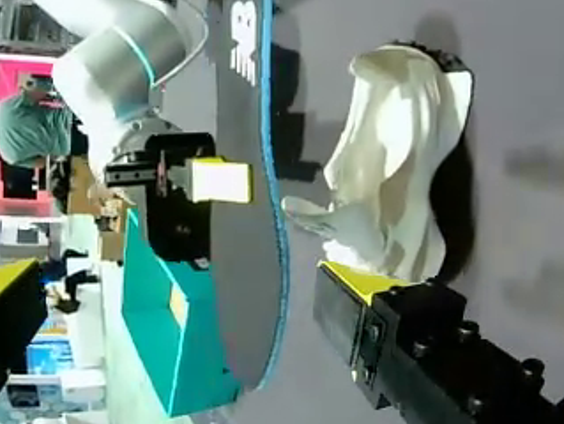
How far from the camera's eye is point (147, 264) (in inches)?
34.31

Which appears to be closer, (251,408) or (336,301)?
(336,301)

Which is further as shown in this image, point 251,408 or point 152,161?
point 251,408

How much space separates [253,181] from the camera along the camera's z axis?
20.6 centimetres

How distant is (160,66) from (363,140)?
0.250m

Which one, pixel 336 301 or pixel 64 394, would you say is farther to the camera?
pixel 64 394

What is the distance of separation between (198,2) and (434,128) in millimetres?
735

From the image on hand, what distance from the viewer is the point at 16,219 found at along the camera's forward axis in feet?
17.942

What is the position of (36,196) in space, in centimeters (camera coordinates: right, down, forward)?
(-434.2, -10.4, 568.2)

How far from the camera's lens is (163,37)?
0.392 m

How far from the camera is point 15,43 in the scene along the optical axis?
164.7 centimetres

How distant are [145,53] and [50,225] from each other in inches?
262.81

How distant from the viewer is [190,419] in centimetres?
269.4

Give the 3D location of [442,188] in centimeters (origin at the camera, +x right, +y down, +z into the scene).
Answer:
(16.7, -1.7, 36.2)

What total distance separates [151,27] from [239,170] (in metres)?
0.287

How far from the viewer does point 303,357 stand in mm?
544

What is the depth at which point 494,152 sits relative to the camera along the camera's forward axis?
0.312m

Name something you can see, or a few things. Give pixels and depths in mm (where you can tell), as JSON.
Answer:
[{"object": "shoe", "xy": [402, 161]}, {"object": "insole", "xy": [259, 165], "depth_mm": 199}]
